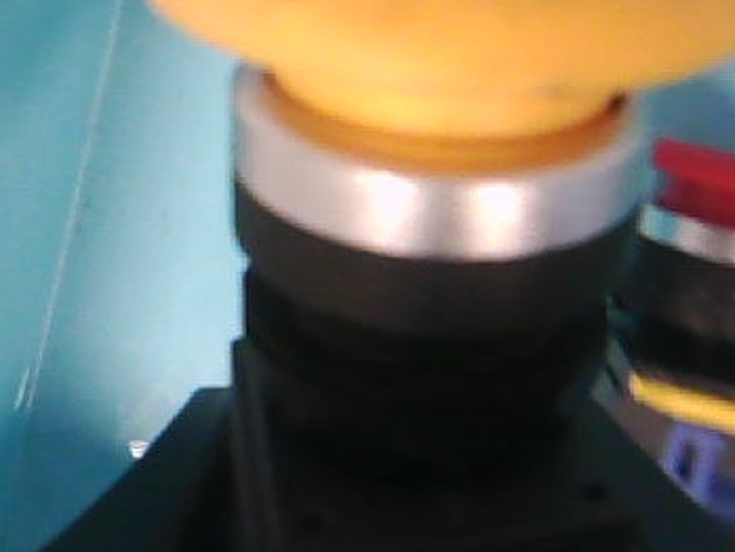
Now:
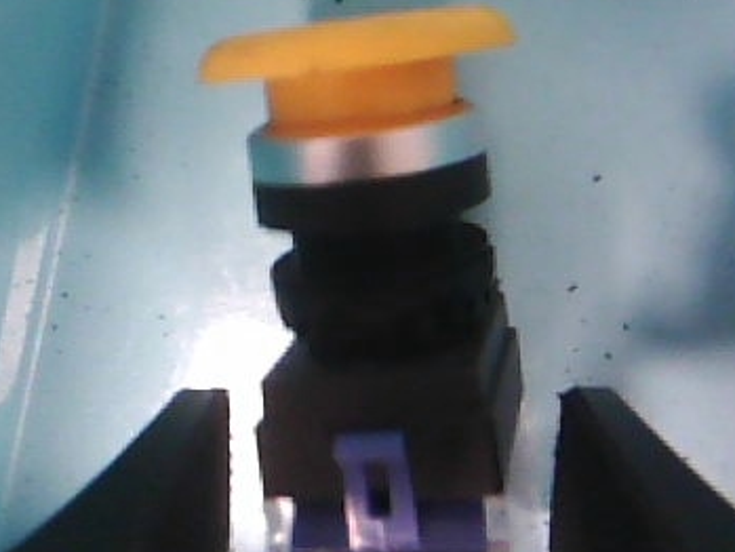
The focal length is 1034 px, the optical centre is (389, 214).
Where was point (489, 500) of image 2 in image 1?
moved
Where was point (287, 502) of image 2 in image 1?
moved
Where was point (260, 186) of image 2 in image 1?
moved
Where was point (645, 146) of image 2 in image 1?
hidden
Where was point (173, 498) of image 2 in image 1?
on the gripper
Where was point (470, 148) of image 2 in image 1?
moved
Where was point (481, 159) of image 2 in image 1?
moved
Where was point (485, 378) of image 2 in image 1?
moved
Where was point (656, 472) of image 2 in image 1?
on the gripper
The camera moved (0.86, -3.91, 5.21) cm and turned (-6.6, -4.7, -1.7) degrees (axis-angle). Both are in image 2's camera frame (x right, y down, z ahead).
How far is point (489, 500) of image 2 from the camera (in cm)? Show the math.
Same point in image 1: it moved, so can't triangulate
Depth by eye ≈ 11.9 cm
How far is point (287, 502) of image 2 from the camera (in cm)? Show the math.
Same point in image 1: it moved, so can't triangulate
Depth by eye ≈ 12.4 cm
